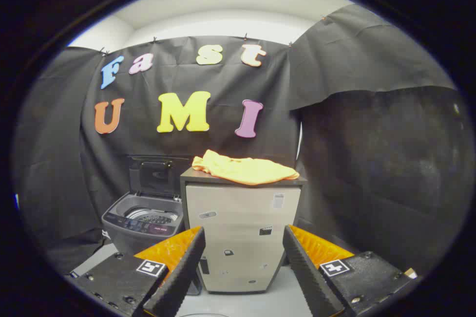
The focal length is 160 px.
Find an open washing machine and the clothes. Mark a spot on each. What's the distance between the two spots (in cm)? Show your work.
Open washing machine: at (144, 223), depth ≈ 47.6 cm
Clothes: at (244, 169), depth ≈ 50.1 cm
Offset across the image ≈ 45.9 cm
Depth offset = 50.1 - 47.6 = 2.5 cm
Distance = √(offset across the image² + depth offset²) = √(45.9² + 2.5²) = 46.0 cm
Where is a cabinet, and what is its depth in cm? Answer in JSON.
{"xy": [242, 233], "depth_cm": 49.1}
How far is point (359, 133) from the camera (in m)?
0.513
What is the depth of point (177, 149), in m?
0.991
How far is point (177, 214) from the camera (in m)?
0.699
